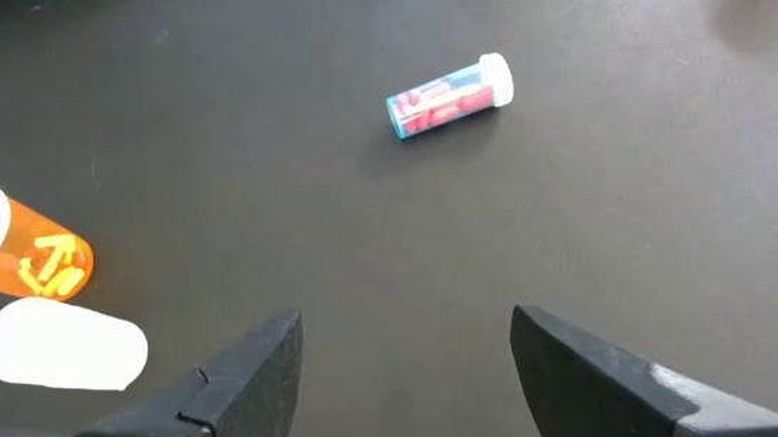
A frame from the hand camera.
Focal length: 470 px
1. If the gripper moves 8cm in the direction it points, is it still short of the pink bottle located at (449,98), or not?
yep
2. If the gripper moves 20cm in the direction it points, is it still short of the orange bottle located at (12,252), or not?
nope
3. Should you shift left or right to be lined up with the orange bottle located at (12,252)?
left
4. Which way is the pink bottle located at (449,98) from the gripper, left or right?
right
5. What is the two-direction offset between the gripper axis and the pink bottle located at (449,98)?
2.8cm to the right and 4.6cm up
